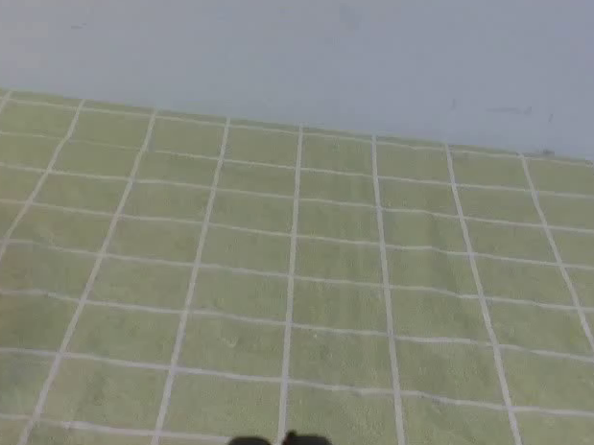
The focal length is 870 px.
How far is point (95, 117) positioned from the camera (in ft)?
1.829

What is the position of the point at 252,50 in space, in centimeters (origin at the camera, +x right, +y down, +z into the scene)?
(-2.8, -10.8, 55.6)

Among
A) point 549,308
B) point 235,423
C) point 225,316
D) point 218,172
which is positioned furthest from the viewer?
point 218,172

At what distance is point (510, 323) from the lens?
43.3 cm

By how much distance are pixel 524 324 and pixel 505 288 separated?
0.030 meters

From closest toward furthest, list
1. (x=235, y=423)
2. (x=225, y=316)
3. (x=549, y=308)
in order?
(x=235, y=423) → (x=225, y=316) → (x=549, y=308)

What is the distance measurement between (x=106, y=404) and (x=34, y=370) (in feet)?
0.116

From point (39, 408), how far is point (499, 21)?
36.5 centimetres

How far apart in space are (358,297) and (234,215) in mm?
90

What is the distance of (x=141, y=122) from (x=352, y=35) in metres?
0.144

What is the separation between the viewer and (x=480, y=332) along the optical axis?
16.64 inches

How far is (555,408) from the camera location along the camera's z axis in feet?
1.257

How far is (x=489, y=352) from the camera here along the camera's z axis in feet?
1.345

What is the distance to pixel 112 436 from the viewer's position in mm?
323

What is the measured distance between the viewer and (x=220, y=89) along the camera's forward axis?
573 millimetres

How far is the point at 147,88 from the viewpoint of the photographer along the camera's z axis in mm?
572

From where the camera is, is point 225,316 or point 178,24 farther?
point 178,24

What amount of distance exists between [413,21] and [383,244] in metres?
0.151

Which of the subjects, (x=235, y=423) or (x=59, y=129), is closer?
(x=235, y=423)

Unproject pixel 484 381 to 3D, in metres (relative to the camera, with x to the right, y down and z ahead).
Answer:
(0.084, 0.071, 0.392)

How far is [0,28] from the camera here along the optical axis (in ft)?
1.792

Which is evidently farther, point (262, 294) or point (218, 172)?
point (218, 172)

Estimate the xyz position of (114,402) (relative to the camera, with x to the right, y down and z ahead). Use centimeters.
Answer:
(-7.2, 7.1, 33.9)
